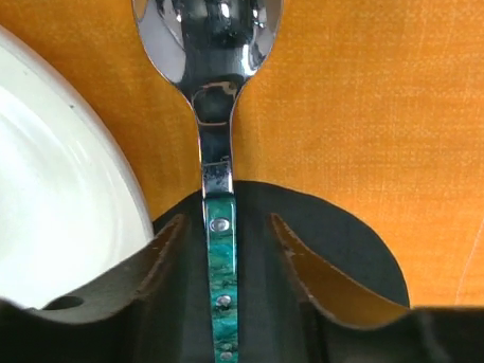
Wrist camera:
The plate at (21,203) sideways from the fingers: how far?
Left by 8.0 centimetres.
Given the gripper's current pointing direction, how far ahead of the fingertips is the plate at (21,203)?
1.1 centimetres.
